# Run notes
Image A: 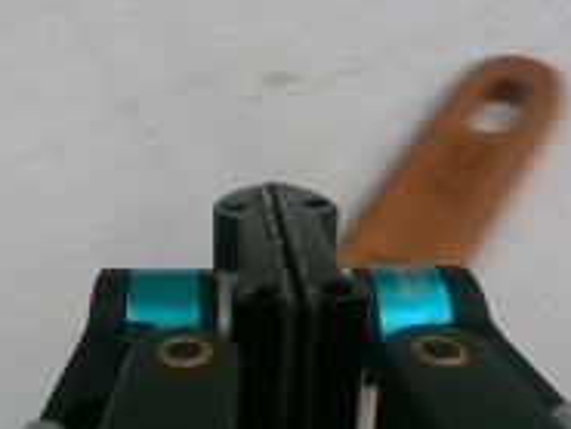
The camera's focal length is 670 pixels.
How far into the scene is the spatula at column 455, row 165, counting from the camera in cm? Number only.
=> 15.6
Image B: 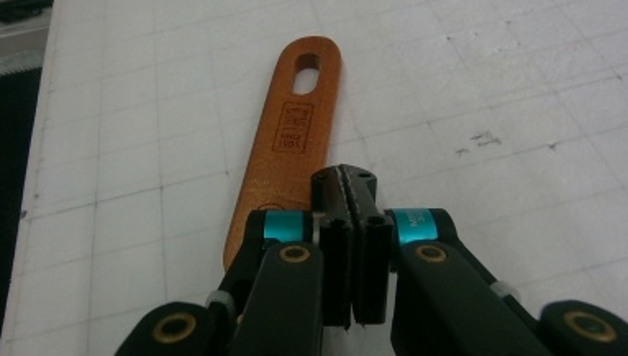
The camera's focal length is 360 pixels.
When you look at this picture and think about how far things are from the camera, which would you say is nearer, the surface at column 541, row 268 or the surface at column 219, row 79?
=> surface at column 541, row 268
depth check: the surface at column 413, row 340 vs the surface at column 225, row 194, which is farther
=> surface at column 225, row 194
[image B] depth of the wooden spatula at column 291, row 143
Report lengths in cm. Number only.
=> 12.3
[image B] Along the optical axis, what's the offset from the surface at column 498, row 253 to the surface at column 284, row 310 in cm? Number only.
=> -5.0
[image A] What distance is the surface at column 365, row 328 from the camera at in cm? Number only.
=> 7.6
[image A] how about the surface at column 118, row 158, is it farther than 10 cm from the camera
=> Yes
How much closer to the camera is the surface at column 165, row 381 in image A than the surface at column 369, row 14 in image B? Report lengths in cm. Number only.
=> 8.7
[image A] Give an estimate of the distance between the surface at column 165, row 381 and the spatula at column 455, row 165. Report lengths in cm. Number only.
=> 10.8
